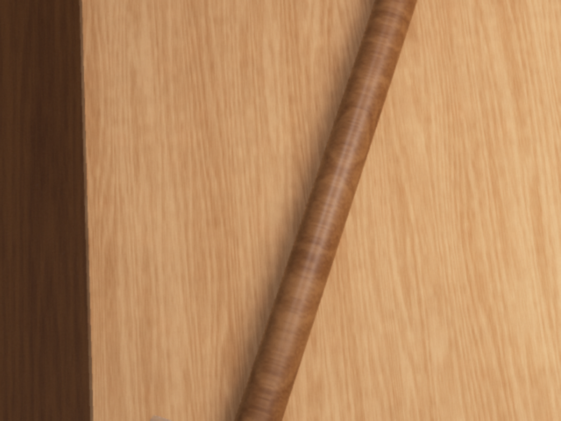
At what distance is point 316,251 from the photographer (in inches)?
30.65

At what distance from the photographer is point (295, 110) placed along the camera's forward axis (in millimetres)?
837

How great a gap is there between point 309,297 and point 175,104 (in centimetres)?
15.5

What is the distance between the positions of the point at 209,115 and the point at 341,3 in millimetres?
111

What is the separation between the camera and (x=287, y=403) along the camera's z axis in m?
0.76

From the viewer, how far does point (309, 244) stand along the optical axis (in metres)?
0.78

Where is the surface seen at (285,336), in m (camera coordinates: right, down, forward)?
(0.003, 0.069, 0.761)

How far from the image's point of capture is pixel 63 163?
1.53 m

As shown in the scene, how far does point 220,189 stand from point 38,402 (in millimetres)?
686

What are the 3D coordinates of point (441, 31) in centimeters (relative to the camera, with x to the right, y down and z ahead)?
(10.0, -11.1, 85.6)

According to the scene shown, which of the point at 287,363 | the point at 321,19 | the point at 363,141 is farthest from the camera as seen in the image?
the point at 321,19

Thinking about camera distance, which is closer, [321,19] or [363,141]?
[363,141]

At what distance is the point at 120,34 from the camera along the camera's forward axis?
0.86 m

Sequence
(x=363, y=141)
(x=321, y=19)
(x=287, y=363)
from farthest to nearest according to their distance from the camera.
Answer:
1. (x=321, y=19)
2. (x=363, y=141)
3. (x=287, y=363)

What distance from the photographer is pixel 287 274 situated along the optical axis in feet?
2.55

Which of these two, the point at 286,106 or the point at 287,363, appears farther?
the point at 286,106

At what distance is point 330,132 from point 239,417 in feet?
0.59

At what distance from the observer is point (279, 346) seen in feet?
2.49

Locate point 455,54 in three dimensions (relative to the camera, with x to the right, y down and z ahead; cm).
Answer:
(10.8, -9.6, 85.0)

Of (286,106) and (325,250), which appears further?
(286,106)

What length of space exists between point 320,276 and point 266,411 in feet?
0.27

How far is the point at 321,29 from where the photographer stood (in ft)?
2.81

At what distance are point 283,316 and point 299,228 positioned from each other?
0.185 feet
